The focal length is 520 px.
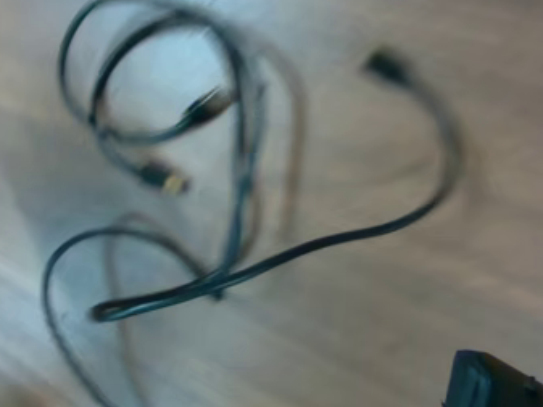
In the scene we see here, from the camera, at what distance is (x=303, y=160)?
1.105ft

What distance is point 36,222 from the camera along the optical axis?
0.43 metres

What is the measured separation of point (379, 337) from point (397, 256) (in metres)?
0.05

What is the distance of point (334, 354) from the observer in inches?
13.85

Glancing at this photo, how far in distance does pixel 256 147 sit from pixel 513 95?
15.1cm

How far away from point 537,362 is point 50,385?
0.38 m

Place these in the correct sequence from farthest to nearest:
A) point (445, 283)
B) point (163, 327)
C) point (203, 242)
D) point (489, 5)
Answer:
point (163, 327)
point (203, 242)
point (445, 283)
point (489, 5)

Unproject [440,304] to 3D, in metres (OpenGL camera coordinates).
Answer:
(0.099, -0.060, -0.322)

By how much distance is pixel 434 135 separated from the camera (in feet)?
1.01

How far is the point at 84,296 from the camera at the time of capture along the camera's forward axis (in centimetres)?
42.4

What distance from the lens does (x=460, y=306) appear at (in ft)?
1.04

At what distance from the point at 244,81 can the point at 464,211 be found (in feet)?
0.52

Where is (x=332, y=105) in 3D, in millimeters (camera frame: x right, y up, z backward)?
(37, 60, -324)

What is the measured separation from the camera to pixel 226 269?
1.215 feet

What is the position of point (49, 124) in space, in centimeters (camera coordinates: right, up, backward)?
(-18.1, 6.4, -40.8)

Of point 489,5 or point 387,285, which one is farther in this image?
point 387,285

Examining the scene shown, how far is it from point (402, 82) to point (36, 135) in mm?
290

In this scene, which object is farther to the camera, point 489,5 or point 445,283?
point 445,283

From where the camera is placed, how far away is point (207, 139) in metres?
0.36

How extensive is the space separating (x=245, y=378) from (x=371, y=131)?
0.20 meters

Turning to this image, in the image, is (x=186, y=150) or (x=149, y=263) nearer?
(x=186, y=150)

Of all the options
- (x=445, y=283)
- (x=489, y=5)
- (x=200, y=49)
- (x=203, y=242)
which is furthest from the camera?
(x=203, y=242)

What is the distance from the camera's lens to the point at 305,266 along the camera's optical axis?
0.35 metres
